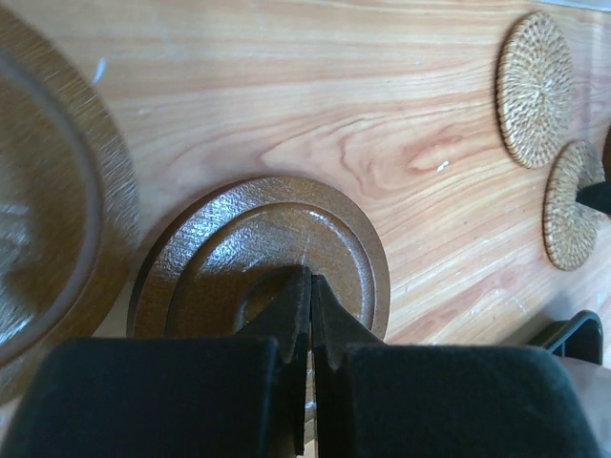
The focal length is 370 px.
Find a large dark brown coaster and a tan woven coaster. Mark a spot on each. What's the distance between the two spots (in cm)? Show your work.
Large dark brown coaster: pixel (258, 226), depth ~ 13.1 cm
Tan woven coaster: pixel (569, 223), depth ~ 30.3 cm
Difference across the image ~ 23.1 cm
Depth difference = 30.3 - 13.1 = 17.2 cm
Total distance = sqrt(difference across the image**2 + depth difference**2) = sqrt(23.1**2 + 17.2**2) = 28.8 cm
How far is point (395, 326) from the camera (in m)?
0.196
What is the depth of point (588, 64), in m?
0.293
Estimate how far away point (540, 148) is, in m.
0.254
